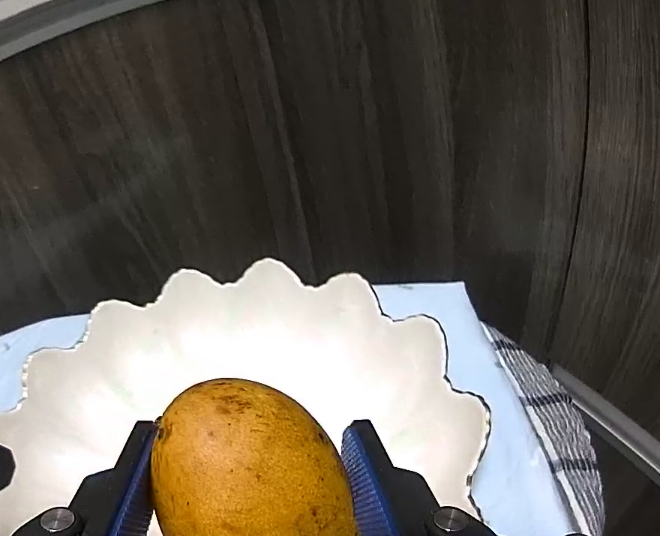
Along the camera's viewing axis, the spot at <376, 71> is 0.381 m out.
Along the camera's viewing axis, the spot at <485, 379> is 0.285 m out.
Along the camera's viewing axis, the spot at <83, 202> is 0.450 m out.
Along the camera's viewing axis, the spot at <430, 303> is 0.352 m out.
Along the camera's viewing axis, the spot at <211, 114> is 0.502 m out.
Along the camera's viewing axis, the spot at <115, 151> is 0.451 m out.
